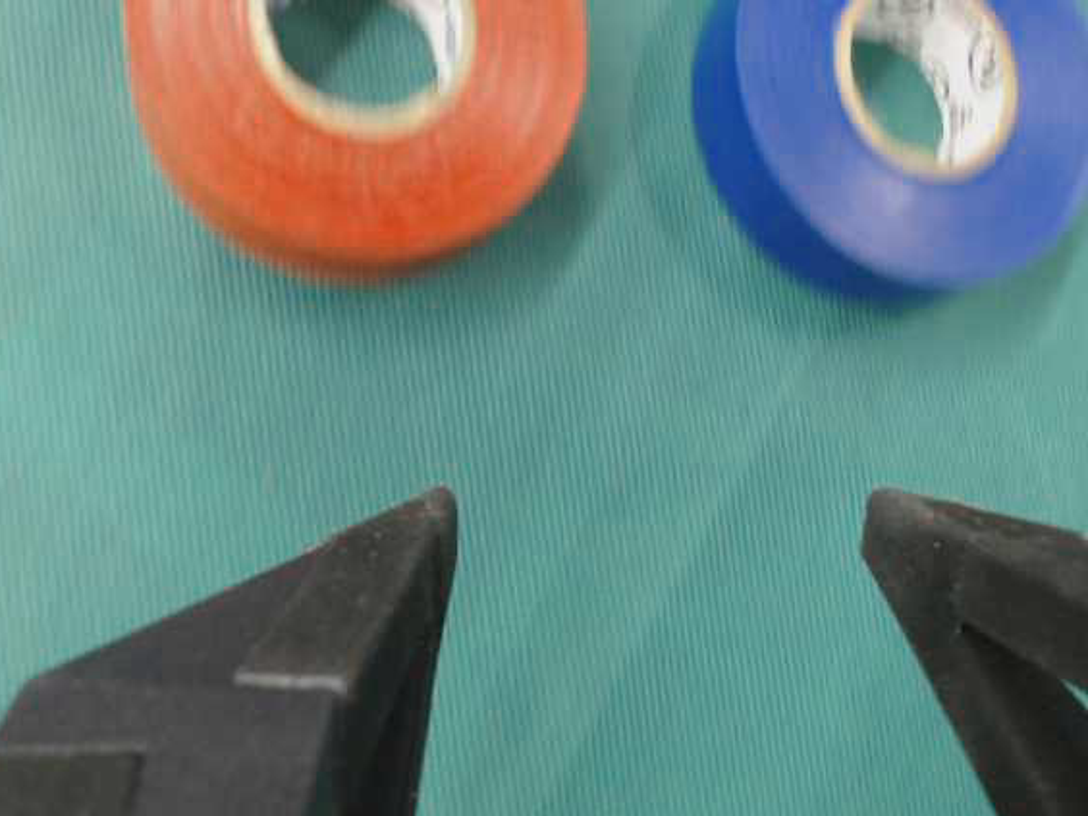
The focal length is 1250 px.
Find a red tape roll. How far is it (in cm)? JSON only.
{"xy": [355, 116], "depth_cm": 19.9}
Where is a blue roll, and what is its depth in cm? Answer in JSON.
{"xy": [905, 128], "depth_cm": 24.2}
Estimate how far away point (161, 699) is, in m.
0.085
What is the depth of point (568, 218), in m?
0.225
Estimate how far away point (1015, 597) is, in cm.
12.1
